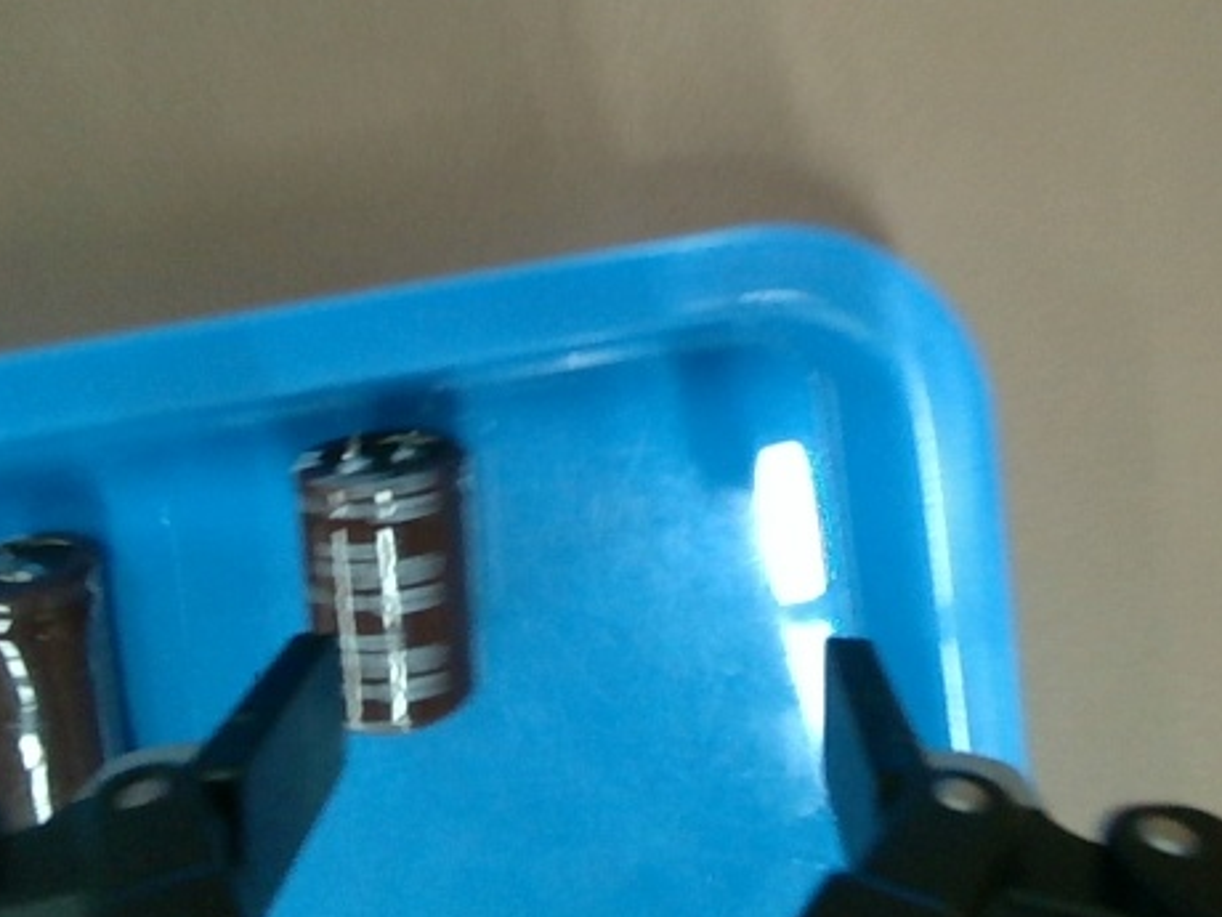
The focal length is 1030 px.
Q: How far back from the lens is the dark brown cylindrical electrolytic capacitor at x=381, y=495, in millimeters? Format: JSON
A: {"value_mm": 164}
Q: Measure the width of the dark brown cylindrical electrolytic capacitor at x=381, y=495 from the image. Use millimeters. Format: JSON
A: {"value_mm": 25}
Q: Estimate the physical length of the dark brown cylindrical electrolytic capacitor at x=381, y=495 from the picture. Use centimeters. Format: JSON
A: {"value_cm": 4.9}
